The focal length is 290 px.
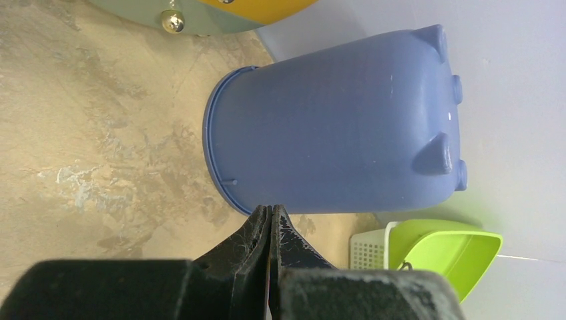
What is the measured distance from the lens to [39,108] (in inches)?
9.63

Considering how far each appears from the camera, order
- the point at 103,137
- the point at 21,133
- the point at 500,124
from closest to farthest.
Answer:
the point at 21,133 → the point at 103,137 → the point at 500,124

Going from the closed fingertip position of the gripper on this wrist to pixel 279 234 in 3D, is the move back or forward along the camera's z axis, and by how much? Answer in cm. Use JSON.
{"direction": "back", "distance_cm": 4.9}

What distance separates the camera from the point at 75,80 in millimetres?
267

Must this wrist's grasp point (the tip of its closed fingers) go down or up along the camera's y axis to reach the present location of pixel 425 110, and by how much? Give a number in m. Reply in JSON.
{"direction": "up", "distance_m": 0.070}

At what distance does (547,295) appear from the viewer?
745mm

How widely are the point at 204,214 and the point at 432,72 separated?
0.997ft

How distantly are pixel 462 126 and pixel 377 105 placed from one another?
345mm

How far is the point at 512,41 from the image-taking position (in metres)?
0.38

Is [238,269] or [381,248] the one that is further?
[381,248]

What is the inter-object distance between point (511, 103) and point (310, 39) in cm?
33.4

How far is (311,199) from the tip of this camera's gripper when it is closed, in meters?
0.20

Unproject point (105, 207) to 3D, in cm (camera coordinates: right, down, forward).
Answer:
(-17.9, 4.4, 28.0)

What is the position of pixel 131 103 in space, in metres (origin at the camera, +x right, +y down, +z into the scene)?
(-0.168, -0.064, 0.307)

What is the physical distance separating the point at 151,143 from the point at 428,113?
285mm

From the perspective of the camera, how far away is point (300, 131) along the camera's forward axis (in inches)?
11.96

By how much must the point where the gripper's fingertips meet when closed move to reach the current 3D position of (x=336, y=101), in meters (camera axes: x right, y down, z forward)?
(0.055, -0.084, 0.132)

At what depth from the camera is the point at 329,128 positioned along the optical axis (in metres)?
0.28

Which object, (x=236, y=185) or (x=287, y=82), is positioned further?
(x=236, y=185)

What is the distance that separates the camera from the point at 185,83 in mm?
362

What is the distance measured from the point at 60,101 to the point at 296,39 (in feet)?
1.16

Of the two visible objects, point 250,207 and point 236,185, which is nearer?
point 236,185

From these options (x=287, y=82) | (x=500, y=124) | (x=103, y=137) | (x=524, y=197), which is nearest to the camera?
(x=103, y=137)

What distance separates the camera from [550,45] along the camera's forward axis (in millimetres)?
365

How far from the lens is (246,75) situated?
0.39m

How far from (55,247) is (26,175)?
0.215 ft

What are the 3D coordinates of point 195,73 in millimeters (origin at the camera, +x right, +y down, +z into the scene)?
(-120, -118, 374)
